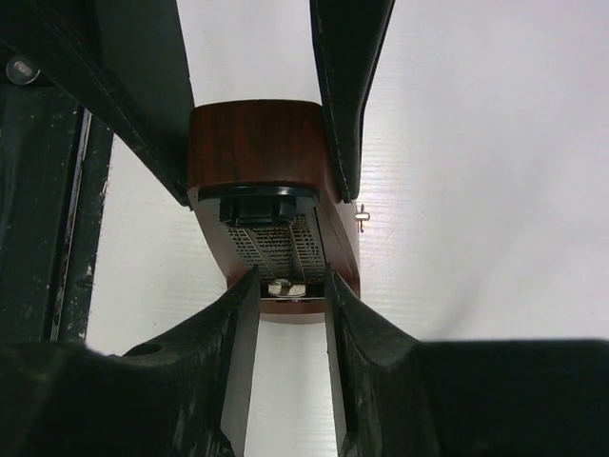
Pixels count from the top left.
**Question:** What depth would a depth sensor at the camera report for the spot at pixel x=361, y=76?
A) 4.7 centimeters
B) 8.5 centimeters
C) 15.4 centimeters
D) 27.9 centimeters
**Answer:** B)

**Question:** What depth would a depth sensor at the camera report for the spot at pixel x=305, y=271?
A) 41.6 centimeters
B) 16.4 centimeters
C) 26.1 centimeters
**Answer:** B)

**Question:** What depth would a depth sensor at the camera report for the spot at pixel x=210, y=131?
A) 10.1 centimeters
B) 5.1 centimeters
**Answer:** A)

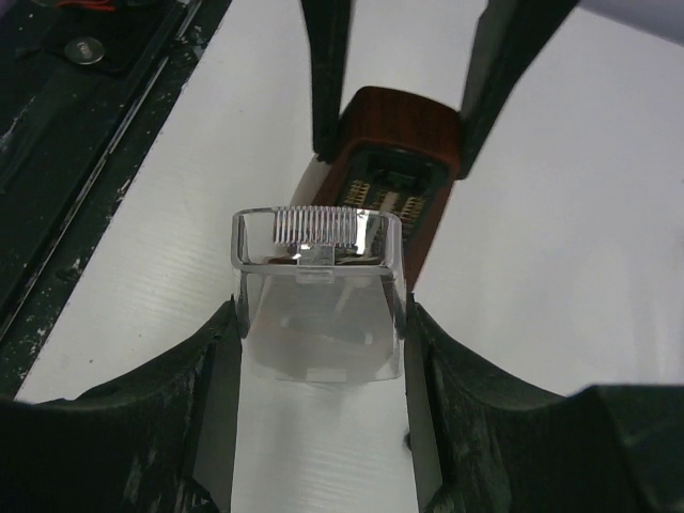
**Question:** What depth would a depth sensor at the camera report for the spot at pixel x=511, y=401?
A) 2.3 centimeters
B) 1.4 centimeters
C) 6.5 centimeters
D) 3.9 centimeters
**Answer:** C)

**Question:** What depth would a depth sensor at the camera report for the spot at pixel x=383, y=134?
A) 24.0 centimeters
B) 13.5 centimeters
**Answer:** B)

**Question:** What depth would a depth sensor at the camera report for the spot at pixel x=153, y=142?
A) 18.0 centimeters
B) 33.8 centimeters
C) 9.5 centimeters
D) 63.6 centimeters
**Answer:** B)

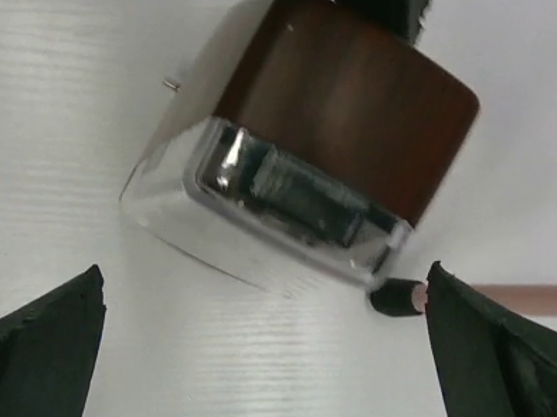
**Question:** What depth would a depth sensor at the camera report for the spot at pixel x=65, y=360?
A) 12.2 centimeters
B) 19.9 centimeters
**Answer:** A)

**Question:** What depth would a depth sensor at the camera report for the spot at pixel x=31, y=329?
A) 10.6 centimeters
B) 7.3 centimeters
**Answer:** A)

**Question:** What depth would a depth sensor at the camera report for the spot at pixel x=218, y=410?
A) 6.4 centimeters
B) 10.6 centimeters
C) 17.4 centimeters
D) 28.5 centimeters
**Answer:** D)

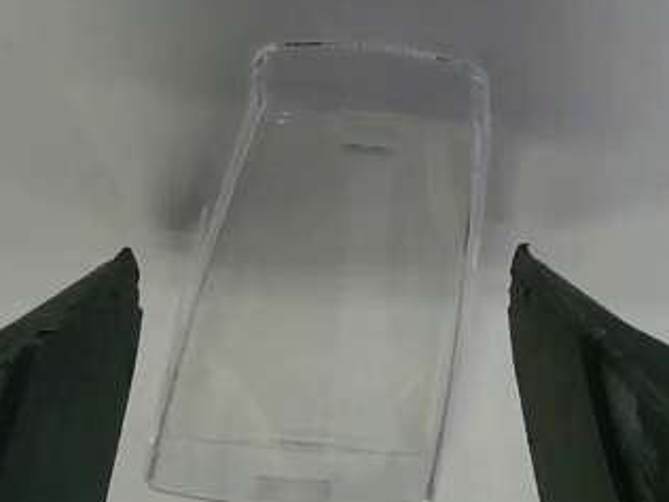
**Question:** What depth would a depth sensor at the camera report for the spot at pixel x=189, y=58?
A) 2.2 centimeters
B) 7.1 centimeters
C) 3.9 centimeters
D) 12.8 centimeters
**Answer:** D)

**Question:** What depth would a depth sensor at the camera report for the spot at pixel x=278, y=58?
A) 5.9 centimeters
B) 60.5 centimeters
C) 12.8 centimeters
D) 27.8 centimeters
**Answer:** C)

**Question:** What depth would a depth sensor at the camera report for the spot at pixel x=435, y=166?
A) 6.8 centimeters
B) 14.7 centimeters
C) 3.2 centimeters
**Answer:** B)

